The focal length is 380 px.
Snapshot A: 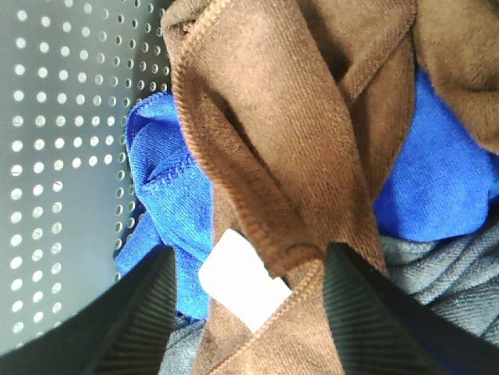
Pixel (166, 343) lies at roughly 11 cm from the camera.
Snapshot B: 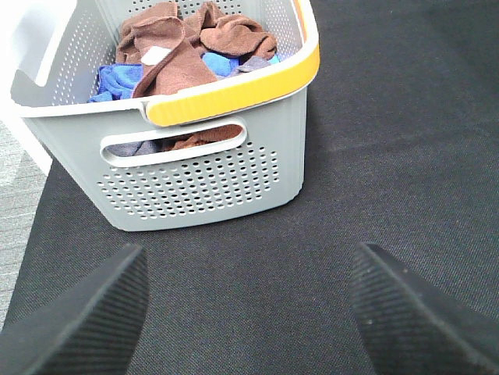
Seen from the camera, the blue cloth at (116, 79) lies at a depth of 49 cm.
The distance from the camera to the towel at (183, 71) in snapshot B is 45 cm.
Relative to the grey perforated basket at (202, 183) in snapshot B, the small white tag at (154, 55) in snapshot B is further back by 11 cm.
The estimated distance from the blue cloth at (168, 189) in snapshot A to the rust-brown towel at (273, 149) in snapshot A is 7 cm.
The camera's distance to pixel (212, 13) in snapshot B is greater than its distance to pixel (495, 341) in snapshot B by 52 cm.
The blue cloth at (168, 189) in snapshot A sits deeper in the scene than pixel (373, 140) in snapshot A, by 3 cm.
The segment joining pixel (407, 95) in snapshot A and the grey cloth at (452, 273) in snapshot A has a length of 8 cm.
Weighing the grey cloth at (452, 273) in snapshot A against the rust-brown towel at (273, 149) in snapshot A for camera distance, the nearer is the rust-brown towel.
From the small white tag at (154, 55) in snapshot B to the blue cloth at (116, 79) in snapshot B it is 6 cm.
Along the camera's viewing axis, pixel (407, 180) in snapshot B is 43 cm out.
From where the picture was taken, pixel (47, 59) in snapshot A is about 16 cm away.
